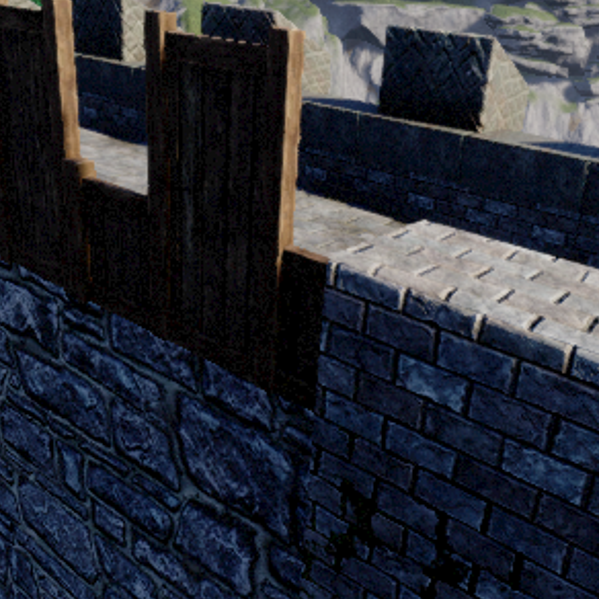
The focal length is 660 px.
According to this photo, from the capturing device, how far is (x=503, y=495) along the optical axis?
2.89m

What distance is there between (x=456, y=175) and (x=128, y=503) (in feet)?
14.9

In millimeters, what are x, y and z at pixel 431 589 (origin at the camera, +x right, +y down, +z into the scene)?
(697, 1479, 3352)

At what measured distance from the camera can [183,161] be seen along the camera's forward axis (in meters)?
4.30

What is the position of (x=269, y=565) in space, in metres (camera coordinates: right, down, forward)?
(-0.18, 1.97, 5.02)

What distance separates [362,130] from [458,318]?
515 centimetres

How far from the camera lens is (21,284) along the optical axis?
20.4ft

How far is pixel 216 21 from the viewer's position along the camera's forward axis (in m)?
8.85

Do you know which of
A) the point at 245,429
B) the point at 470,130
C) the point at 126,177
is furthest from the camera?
the point at 126,177

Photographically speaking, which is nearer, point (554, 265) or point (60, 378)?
point (554, 265)

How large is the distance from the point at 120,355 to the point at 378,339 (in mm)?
3005

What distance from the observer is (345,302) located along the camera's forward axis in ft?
10.5

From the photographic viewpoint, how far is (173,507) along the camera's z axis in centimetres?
565

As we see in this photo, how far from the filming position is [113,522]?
6.38 m

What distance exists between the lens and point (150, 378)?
5.33 m

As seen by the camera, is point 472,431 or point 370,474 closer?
point 472,431

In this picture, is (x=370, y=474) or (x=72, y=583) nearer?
(x=370, y=474)

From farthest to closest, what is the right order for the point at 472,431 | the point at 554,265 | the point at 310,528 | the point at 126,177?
the point at 126,177 → the point at 310,528 → the point at 554,265 → the point at 472,431

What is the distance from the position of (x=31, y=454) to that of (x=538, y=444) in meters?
5.78

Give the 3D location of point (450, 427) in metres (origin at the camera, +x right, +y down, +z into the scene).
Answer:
(0.71, 0.59, 2.99)

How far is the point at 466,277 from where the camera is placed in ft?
9.93

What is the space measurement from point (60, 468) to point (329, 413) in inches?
166

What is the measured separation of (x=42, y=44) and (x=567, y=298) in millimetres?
4097
